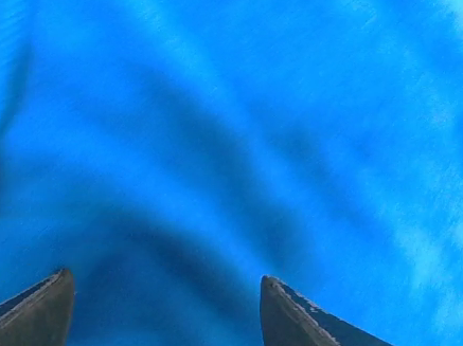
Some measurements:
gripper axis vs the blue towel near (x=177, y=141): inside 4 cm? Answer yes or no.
yes
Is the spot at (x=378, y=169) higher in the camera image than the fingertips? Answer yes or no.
Yes.
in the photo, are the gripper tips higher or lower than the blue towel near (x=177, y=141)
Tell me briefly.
In the photo, the gripper tips appear lower than the blue towel near (x=177, y=141).
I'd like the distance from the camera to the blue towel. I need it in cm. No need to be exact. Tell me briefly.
The camera is 16 cm from the blue towel.
